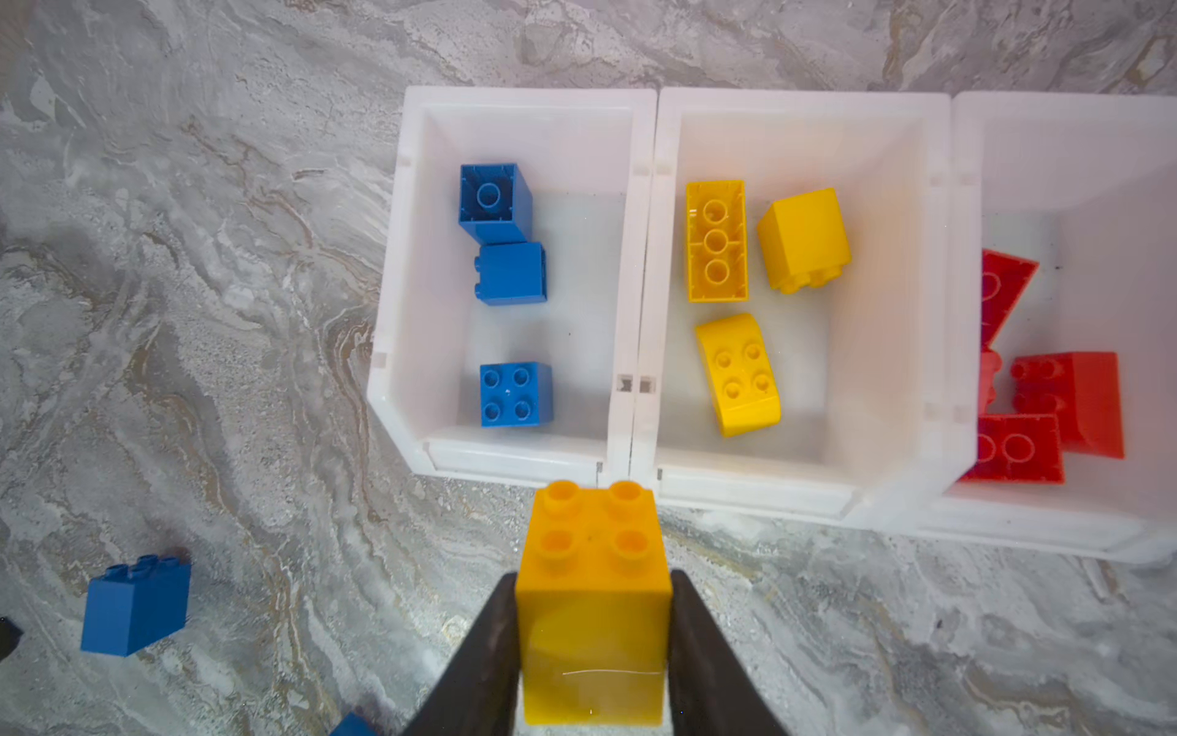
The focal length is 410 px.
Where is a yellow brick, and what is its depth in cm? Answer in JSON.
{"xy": [594, 573], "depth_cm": 8.4}
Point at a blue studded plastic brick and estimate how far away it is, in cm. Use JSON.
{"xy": [496, 195], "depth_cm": 23.9}
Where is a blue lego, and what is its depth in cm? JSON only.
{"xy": [137, 601], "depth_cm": 24.5}
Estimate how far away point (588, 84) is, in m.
0.273
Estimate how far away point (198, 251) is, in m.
0.293
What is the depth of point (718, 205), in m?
0.234
